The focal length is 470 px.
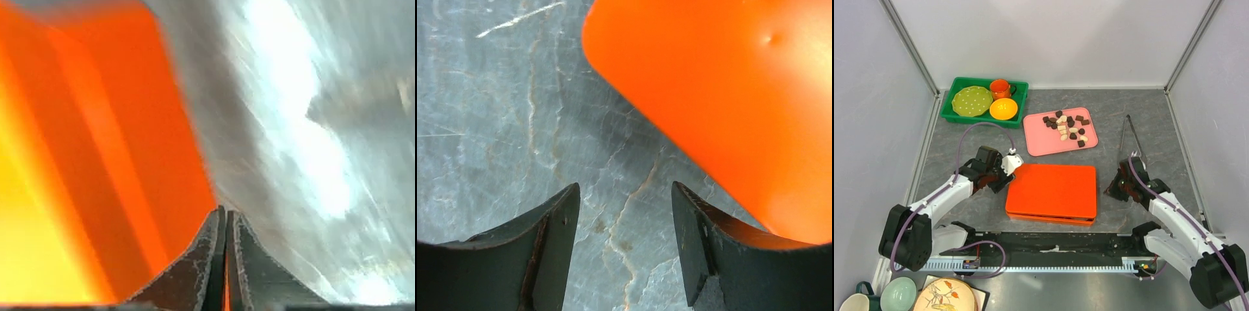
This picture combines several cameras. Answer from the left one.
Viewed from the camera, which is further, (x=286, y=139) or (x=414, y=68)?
(x=286, y=139)

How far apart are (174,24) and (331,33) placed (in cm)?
6.2

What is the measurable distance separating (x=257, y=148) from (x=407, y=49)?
69 millimetres

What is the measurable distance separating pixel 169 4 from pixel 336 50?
6.7 cm

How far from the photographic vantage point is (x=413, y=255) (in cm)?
18.0

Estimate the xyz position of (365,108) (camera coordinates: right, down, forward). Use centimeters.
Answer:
(5.6, -1.7, 16.4)

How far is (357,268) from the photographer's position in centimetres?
19.4

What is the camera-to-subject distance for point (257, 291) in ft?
0.279

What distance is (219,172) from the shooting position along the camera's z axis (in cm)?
20.5

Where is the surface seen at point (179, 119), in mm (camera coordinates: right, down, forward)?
(-11, -15, 193)

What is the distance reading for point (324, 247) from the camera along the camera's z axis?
0.197m

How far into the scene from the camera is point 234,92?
185 millimetres

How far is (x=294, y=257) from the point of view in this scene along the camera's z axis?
207 millimetres

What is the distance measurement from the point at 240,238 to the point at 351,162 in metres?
0.074

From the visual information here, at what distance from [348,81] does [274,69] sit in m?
0.028

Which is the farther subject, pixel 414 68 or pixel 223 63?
pixel 223 63

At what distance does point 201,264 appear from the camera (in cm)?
10.4

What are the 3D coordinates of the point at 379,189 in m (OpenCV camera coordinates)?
(0.066, 0.013, 0.174)

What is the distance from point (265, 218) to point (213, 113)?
5.2cm

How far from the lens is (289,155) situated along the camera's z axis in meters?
0.186
